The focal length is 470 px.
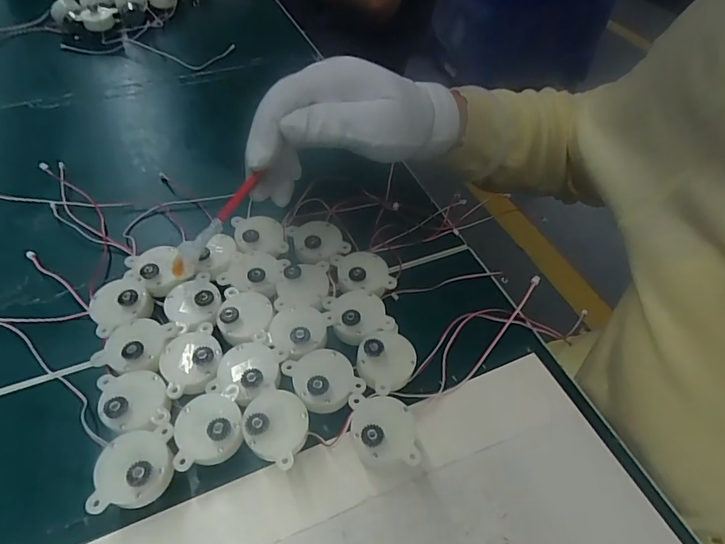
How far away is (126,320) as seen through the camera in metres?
0.27

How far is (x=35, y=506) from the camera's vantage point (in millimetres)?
227

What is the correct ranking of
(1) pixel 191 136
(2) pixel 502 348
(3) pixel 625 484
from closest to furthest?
(3) pixel 625 484
(2) pixel 502 348
(1) pixel 191 136

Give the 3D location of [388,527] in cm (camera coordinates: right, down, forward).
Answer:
(1.2, 12.4, 22.7)

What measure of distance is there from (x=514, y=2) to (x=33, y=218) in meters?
1.61

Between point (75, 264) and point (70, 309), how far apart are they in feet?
0.14

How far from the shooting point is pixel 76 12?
1.701 feet

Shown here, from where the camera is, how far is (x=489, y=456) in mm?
250

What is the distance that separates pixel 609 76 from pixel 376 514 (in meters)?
2.28

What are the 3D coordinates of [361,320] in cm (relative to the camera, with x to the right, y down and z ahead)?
(-0.1, 2.8, 27.2)

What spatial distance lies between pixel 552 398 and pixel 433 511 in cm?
9.6

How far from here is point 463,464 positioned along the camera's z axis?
24.6 cm

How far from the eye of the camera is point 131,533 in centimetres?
22.0

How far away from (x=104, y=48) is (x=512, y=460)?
56.9 cm

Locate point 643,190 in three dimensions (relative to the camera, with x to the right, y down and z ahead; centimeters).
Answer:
(16.2, -4.7, 27.2)

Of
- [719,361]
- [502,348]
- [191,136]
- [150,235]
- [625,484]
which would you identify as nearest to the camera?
[719,361]

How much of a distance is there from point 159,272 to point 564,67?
6.601 feet

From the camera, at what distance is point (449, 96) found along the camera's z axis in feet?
1.04

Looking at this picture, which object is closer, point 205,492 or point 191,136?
point 205,492

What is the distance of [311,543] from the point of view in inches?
8.68

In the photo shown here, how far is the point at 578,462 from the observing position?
0.816 feet

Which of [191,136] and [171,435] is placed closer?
[171,435]
